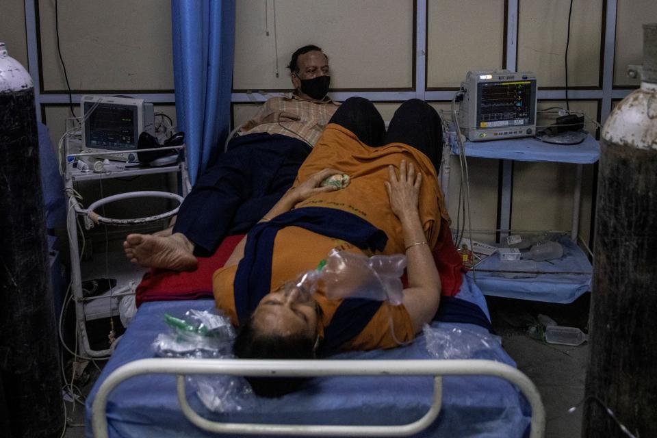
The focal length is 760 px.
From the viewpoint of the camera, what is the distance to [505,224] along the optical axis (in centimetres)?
367

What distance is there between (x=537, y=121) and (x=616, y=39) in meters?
0.52

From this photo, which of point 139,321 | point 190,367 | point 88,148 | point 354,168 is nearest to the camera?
point 190,367

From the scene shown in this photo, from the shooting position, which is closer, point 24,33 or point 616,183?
point 616,183

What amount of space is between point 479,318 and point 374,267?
385 millimetres

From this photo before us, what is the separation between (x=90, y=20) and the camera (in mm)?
3521

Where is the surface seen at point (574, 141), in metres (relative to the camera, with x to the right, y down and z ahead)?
(1.01, -0.32, 3.10)

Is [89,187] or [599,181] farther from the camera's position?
[89,187]

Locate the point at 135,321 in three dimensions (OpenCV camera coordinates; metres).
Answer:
(-0.55, 0.29, 2.16)

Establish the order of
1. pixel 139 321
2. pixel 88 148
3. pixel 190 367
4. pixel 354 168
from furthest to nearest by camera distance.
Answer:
pixel 88 148 > pixel 354 168 > pixel 139 321 > pixel 190 367

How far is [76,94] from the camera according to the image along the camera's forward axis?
11.7 feet

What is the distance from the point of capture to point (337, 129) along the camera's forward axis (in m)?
2.79

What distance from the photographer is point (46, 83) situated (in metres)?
3.56

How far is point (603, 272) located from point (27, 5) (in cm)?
291

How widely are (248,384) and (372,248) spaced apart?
0.66m

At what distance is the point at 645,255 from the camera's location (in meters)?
1.54

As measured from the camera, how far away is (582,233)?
3.63 metres

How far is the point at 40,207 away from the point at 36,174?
96 millimetres

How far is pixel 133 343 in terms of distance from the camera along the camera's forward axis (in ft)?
6.56

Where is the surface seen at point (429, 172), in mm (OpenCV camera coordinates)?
(347, -159, 2604)

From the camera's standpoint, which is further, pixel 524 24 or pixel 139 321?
pixel 524 24

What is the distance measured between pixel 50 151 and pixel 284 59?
114cm

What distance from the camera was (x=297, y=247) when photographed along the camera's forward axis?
212 centimetres
